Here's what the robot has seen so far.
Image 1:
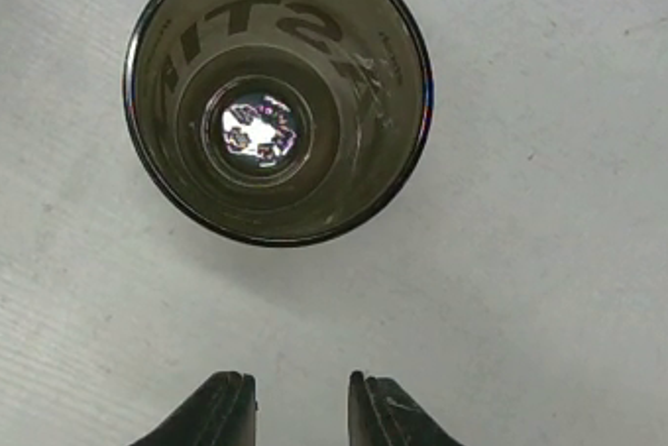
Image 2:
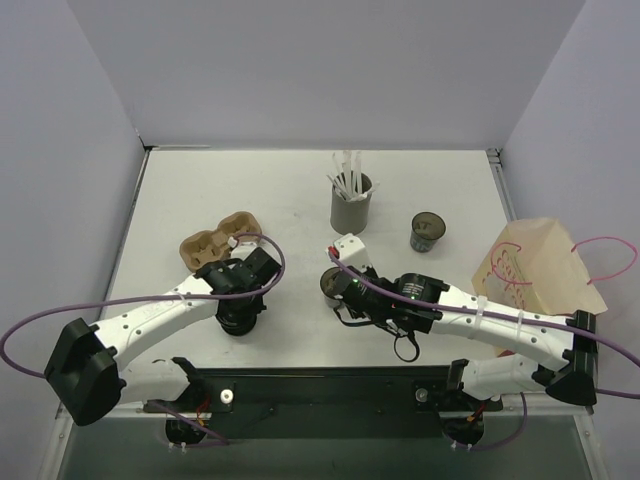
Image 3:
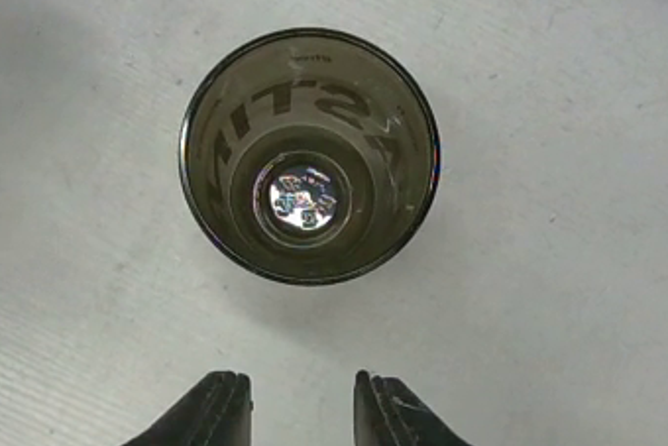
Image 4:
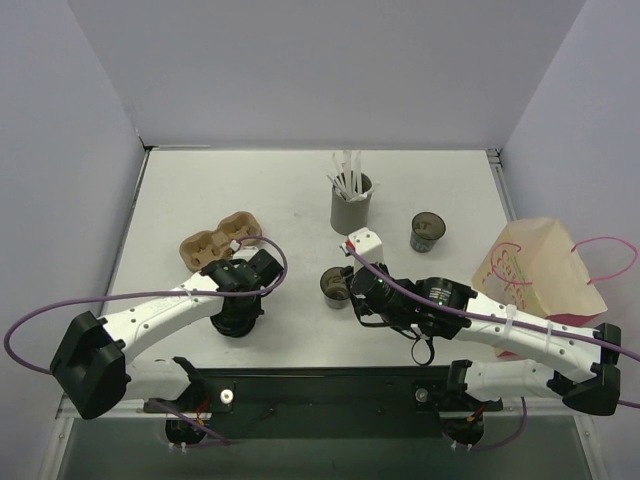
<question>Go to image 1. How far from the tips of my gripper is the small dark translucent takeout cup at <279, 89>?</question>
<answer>~18.2 cm</answer>
